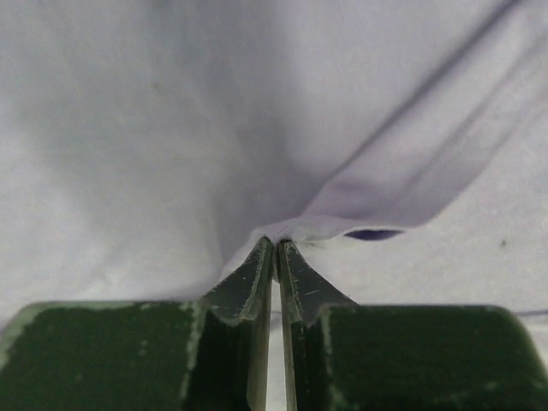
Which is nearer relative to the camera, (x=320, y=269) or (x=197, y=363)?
(x=197, y=363)

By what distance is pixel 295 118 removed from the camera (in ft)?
0.50

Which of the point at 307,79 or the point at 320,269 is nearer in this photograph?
the point at 307,79

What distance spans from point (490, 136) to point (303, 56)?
0.09 metres

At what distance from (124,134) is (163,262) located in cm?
7.7

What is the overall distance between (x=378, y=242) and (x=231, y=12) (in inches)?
5.04

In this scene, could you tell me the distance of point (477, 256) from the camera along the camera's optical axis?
0.559 feet

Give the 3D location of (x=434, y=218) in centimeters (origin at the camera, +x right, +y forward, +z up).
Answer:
(7.7, 16.4, -0.5)

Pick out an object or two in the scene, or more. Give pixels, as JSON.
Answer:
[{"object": "lavender shirt", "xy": [276, 241]}]

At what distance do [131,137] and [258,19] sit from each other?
8.4 cm

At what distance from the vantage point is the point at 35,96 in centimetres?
16.6

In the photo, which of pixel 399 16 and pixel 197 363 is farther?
pixel 399 16

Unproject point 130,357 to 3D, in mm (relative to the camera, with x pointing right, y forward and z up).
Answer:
(-14, 31, -14)

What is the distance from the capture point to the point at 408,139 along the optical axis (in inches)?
5.88

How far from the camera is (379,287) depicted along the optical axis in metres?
0.19

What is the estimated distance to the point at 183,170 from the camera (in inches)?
6.77

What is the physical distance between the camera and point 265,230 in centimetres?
17.8

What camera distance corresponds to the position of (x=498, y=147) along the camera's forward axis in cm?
14.6
